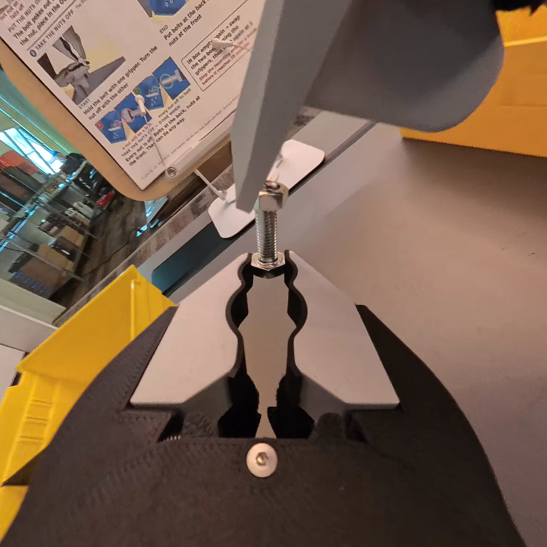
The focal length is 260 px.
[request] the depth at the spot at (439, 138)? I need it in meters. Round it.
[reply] 0.31
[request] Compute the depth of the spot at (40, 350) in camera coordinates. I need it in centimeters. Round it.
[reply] 34
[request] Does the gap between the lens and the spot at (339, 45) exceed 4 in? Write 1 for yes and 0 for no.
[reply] 0
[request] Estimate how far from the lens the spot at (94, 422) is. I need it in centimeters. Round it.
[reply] 6
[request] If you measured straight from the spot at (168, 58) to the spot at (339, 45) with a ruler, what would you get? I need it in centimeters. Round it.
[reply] 36
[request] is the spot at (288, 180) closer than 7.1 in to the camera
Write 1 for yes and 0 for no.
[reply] 0
